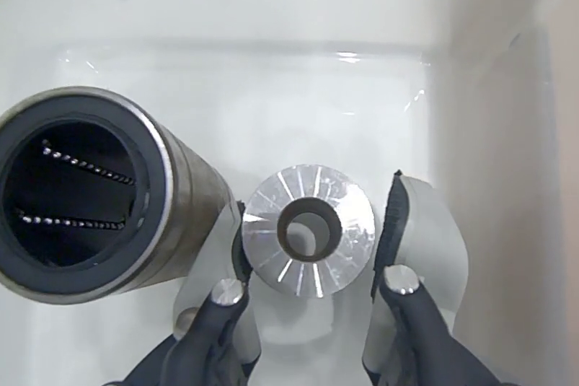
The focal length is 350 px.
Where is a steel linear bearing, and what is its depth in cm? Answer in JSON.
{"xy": [167, 213], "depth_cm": 8.1}
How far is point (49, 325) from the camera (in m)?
0.140
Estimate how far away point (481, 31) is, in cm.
12.2
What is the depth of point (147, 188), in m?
0.082
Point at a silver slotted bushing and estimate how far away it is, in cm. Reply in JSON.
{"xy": [340, 260], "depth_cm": 9.7}
